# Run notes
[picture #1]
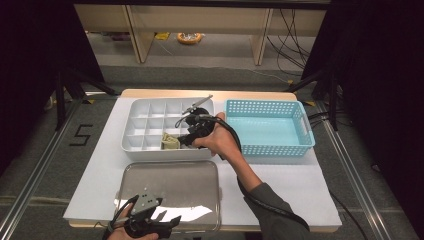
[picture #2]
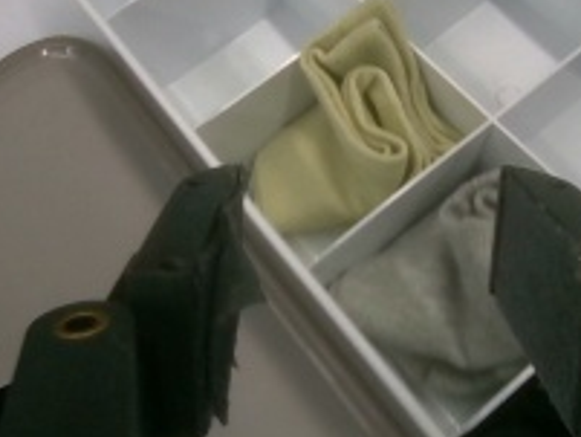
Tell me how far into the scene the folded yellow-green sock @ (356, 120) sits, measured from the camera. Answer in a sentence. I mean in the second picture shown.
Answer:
The camera sees the folded yellow-green sock @ (356, 120) at a depth of 19.9 cm.
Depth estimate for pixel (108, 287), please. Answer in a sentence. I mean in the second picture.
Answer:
Pixel (108, 287) has a depth from the camera of 25.4 cm.
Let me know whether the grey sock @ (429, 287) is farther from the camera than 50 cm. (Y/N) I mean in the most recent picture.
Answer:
N
